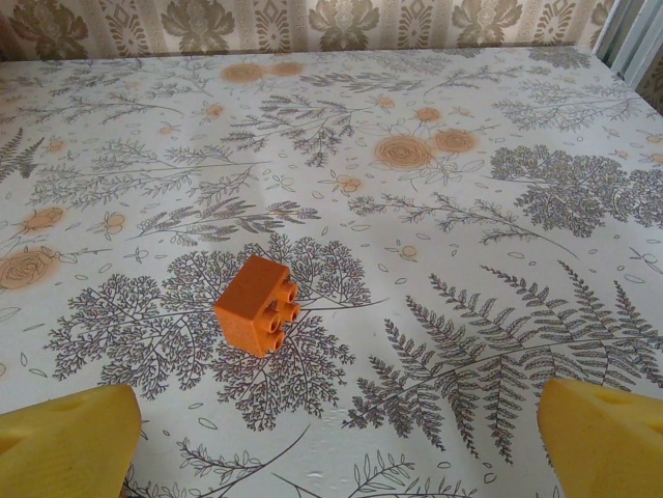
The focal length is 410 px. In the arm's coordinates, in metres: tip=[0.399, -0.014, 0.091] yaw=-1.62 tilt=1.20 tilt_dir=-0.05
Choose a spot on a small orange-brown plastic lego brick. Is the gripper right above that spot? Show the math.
Small orange-brown plastic lego brick: pixel (256, 303)
Going straight down, the gripper lands at: (341, 488)
Error right in the image ≈ -0.033 m
Error up in the image ≈ 0.060 m
Image right, in the arm's axes = (cos(yaw), sin(yaw)) = (cos(-1.62), sin(-1.62)) = (-0.049, -0.999)
Image up, in the arm's axes = (-sin(yaw), cos(yaw)) = (0.999, -0.049)
Move = error right × image right + error up × image up = -0.033 × (-0.049, -0.999) + 0.060 × (0.999, -0.049) = (0.062, 0.030) m
New position = tip + move = (0.399, -0.014) + (0.062, 0.030) = (0.461, 0.016) m
Length of the move = √(0.062² + 0.030²) = 0.069 m
Lined up (within 0.02 m)? 0.069 ≥ 0.02, so no
